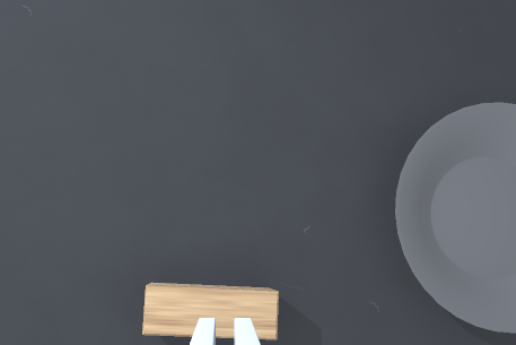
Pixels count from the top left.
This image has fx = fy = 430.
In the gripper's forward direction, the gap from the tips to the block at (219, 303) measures 11.3 centimeters.
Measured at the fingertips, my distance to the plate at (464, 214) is 24.3 centimeters.
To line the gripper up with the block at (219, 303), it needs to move 0.3 centimeters left.
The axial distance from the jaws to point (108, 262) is 14.9 centimeters.
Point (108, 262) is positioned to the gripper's left.
